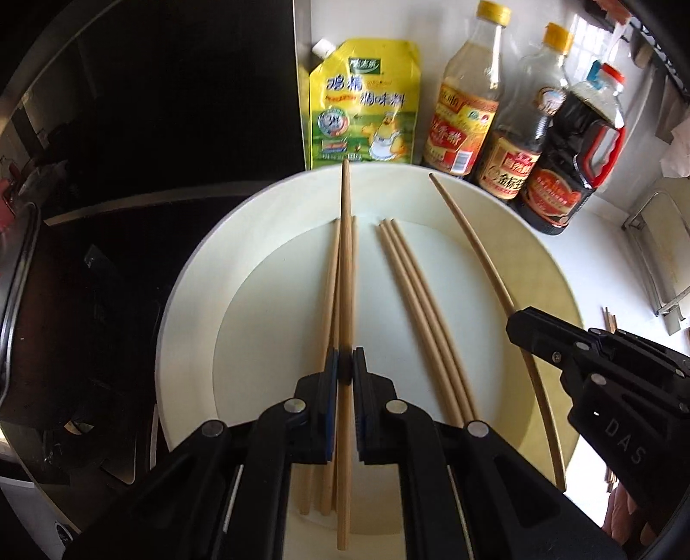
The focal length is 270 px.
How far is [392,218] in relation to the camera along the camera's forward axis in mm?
238

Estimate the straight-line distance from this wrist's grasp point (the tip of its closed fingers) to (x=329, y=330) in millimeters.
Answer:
57

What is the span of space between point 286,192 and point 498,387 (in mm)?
225

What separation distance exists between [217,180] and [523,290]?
35.5cm

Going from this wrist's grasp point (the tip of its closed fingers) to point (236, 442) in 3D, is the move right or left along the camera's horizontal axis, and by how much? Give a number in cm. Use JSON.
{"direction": "left", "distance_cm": 3.3}

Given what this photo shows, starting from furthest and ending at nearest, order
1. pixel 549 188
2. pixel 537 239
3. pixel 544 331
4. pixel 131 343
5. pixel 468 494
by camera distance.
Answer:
pixel 549 188 > pixel 131 343 > pixel 537 239 > pixel 544 331 > pixel 468 494

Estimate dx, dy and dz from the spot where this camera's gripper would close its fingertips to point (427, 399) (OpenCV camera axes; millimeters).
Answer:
(59, 44, 40)

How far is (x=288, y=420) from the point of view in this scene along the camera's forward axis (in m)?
0.071

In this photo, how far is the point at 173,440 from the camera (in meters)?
0.100

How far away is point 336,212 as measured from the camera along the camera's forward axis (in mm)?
229

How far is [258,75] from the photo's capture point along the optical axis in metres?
0.170

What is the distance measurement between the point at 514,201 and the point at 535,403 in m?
0.269

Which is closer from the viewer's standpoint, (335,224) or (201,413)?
(201,413)

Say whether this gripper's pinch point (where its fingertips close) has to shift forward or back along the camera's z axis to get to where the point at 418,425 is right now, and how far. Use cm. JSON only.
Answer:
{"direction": "back", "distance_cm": 6.2}

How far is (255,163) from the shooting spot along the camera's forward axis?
261mm

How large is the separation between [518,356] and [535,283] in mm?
64

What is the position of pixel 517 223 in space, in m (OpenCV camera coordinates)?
(0.143, -0.054, 0.179)

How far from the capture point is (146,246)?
0.253 meters

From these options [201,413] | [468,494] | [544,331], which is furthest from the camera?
[201,413]

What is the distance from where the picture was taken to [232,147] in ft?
0.789

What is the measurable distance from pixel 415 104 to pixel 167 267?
0.330m

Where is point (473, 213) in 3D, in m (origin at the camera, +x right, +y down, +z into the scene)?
(0.112, -0.066, 0.203)

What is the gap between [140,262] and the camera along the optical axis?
0.241m

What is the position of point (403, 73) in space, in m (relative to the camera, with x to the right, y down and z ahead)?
(0.066, -0.240, 0.216)

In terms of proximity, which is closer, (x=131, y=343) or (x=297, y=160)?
(x=131, y=343)

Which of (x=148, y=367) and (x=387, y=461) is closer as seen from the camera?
(x=387, y=461)

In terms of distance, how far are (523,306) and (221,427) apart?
0.795ft
